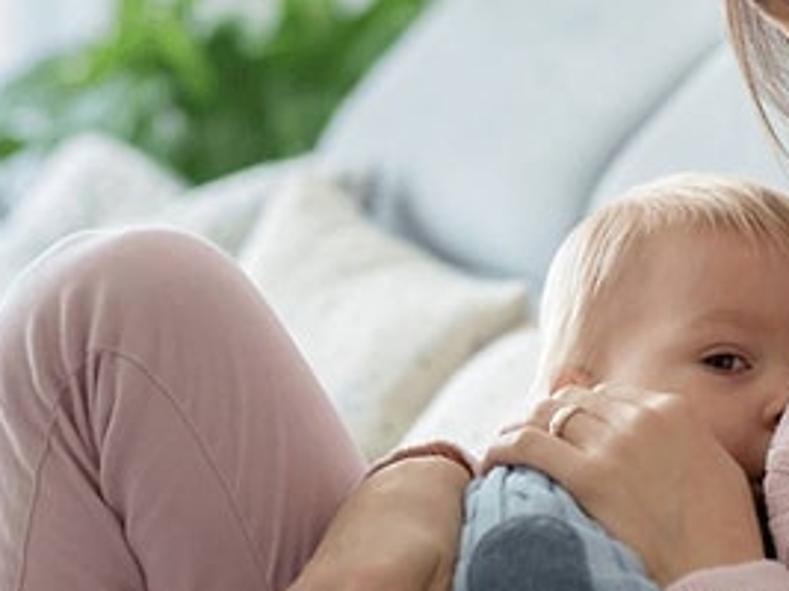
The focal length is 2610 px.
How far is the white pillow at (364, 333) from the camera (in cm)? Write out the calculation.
Opposite edges: (270, 194), (450, 378)
Real size ≈ 24.6 cm
Apparent size = √((450 − 270)² + (378 − 194)²) = 257 px
Depth = focal length × real size ÷ apparent size = 2610 × 24.6 ÷ 257 = 249.8 cm
